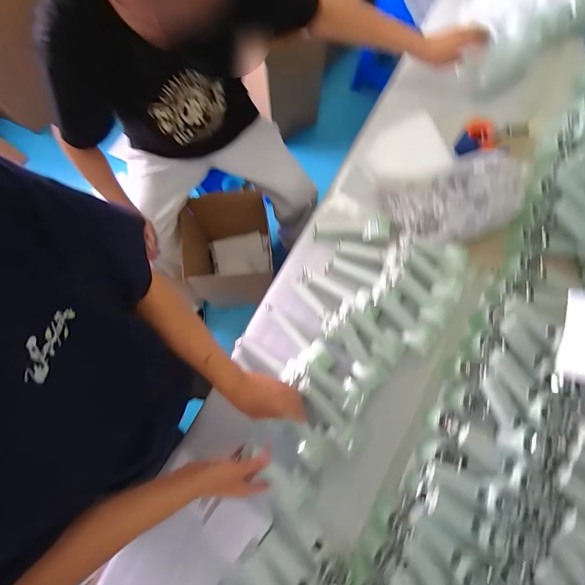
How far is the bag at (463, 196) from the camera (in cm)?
73.0
